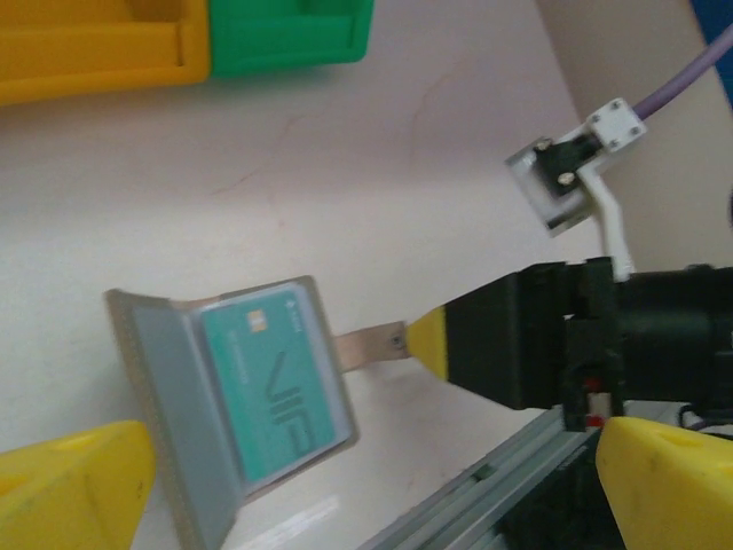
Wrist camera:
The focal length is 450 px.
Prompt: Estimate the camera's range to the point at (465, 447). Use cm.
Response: Approximately 31.8 centimetres.

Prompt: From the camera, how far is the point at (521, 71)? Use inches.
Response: Approximately 19.6 inches.

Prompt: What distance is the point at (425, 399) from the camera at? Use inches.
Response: Approximately 12.2 inches.

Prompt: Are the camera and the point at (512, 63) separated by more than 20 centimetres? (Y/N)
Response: Y.

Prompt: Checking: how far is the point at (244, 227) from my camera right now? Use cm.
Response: Approximately 26.4 centimetres.

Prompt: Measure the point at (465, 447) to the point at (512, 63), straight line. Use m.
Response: Approximately 0.404 metres.

